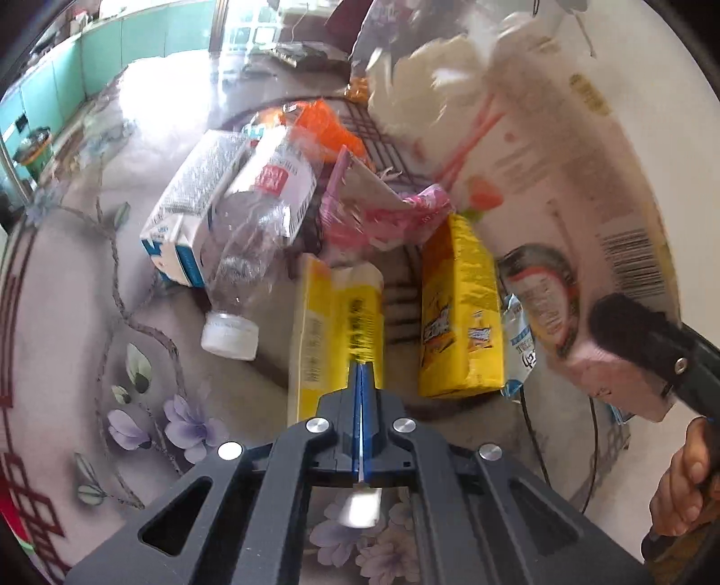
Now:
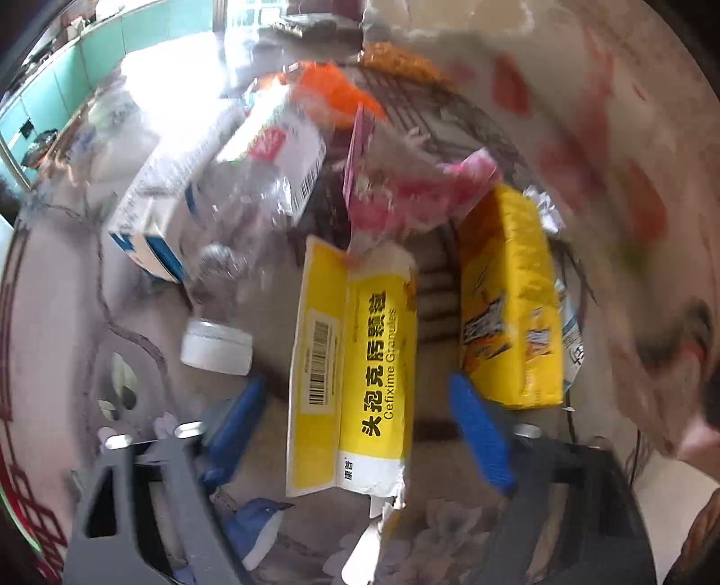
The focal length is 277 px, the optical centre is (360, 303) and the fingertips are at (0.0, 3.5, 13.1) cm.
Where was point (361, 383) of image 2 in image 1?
[345, 365]
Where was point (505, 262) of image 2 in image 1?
[452, 276]
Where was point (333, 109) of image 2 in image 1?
[323, 147]
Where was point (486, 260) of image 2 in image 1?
[440, 276]
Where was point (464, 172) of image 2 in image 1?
[421, 202]
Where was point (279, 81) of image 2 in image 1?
[279, 119]
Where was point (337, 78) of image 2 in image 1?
[328, 119]
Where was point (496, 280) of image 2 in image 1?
[446, 290]
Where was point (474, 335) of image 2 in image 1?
[430, 336]
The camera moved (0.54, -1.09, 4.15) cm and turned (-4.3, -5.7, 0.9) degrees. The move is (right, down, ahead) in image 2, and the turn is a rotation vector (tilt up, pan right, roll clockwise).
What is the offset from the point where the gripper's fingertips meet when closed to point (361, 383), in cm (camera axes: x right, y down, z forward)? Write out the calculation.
Same point in image 1: (345, 365)
Lens distortion: small
With the camera's turn undone = (345, 365) rotated by (4.3, 5.7, -0.9) degrees = (373, 343)
Parallax in y = 343 − 383 = -40 px
Pixels from centre = 343 − 303 = 40 px
Depth = (focal length × move down − pixels from centre × move ahead) / parallax = (277 × (-1.09) − 40 × 4.15) / (-40) = (-301.93 − 166) / (-40) = -467.93 / (-40) = 11.7 cm
Right of the camera = (x − centre x) × depth / focal length = (361 − 360) × 11.7 / 277 = 0.0 cm
Down from the camera = (y − centre y) × depth / focal length = (383 − 303) × 11.7 / 277 = 3.4 cm
From the fingertips = (right, down, depth) − fingertips = (0.0, 3.4, 11.7) − (0.0, 3.5, 13.1) = (0.0, -0.1, -1.4) cm
Between the fingers? yes
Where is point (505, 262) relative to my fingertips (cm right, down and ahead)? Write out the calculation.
Same point in image 1: (452, 276)
Lens distortion: too large to triangulate
Depth by eye ≈ 13.6 cm
Right of the camera ≈ 7.9 cm
Down from the camera ≈ -2.2 cm
From the fingertips = (right, down, depth) − fingertips = (7.9, -2.2, 13.6) − (0.0, 3.5, 13.1) = (7.9, -5.7, 0.5) cm
Between the fingers? no
